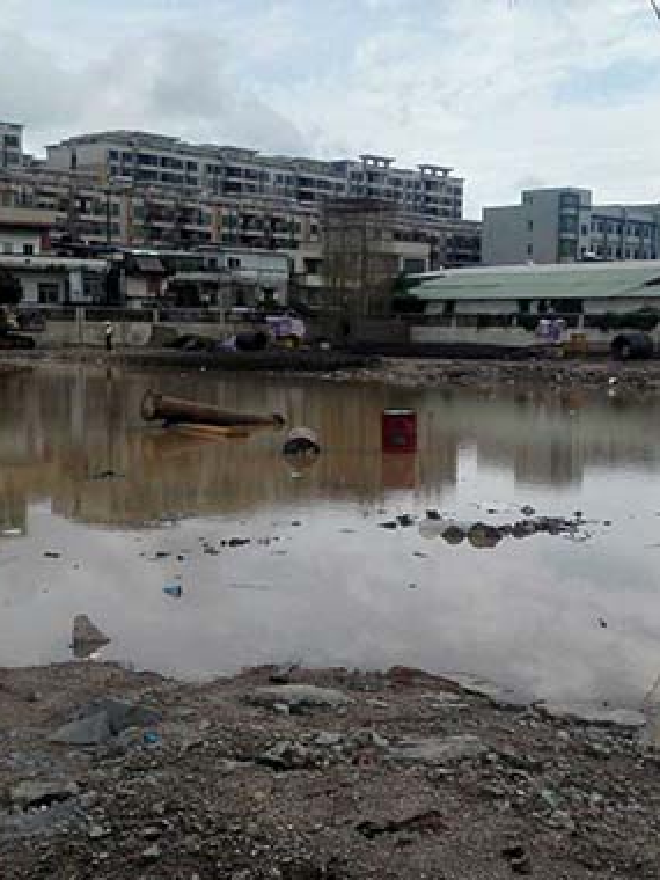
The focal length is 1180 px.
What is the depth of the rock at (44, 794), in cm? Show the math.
Edge pixels: (9, 796), (80, 789)
Physical span ≈ 33.1 cm
Span in pixels = sqrt((80 - 9)^2 + (796 - 789)^2) = 71 px
Distance from the camera = focal length * physical span / span in pixels = 1180 * 33.1 / 71 = 550.1 cm
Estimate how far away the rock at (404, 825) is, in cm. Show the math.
Edge pixels: (355, 830), (443, 817)
Physical span ≈ 37.3 cm
Span in pixels = sqrt((443 - 355)^2 + (830 - 817)^2) = 89 px
Distance from the camera = focal length * physical span / span in pixels = 1180 * 37.3 / 89 = 494.5 cm
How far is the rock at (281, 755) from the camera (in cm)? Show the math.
Edge pixels: (255, 758), (313, 753)
Physical span ≈ 28.7 cm
Span in pixels = sqrt((313 - 255)^2 + (758 - 753)^2) = 58 px
Distance from the camera = focal length * physical span / span in pixels = 1180 * 28.7 / 58 = 583.9 cm
